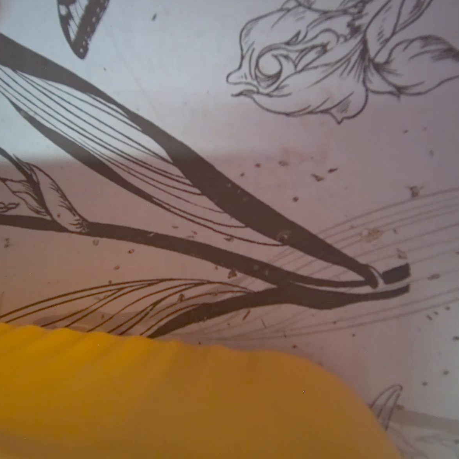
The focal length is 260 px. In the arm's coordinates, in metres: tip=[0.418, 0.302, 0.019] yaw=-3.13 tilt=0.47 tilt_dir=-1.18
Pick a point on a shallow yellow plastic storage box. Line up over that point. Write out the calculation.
Shallow yellow plastic storage box: pixel (256, 414)
Spot straight below the gripper: (220, 359)
Offset right in the picture ≈ 0.015 m
Offset up in the picture ≈ 0.006 m (measured in the arm's xy plane; from this camera angle, the point appears below the landing spot)
Picture right, in the arm's axes = (cos(yaw), sin(yaw)) = (cos(-3.13), sin(-3.13)) = (-1.000, -0.012)
Picture up, in the arm's axes = (-sin(yaw), cos(yaw)) = (0.012, -1.000)
Move = offset right * picture right + offset up * picture up = 0.015 * (-1.000, -0.012) + 0.006 * (0.012, -1.000) = (-0.015, -0.006) m
New position = tip + move = (0.418, 0.302) + (-0.015, -0.006) = (0.403, 0.296) m
Distance to move = sqrt((-0.015)^2 + (-0.006)^2) = 0.016 m
Already lined up (within 0.02 m)? 0.016 < 0.02, so yes
